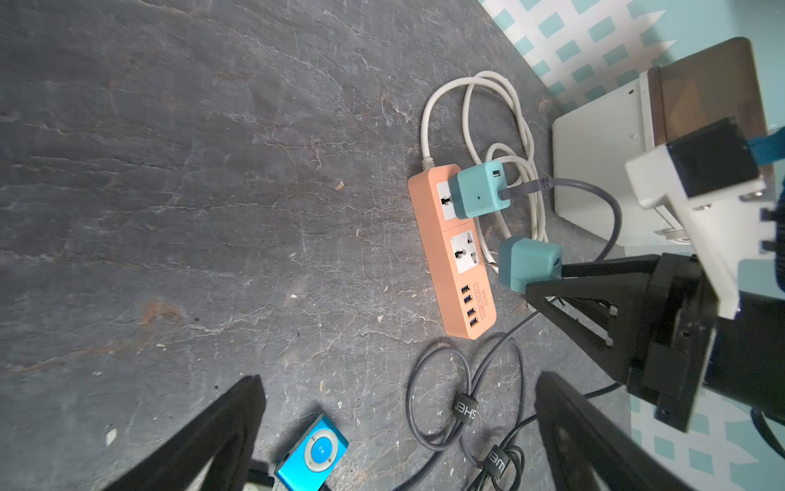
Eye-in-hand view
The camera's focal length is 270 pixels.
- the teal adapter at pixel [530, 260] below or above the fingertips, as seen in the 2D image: above
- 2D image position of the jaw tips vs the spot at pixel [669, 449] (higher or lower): higher
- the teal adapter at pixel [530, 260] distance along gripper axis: 13 cm
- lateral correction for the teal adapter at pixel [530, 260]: right
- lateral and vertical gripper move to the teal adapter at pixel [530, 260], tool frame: right by 11 cm, down by 3 cm
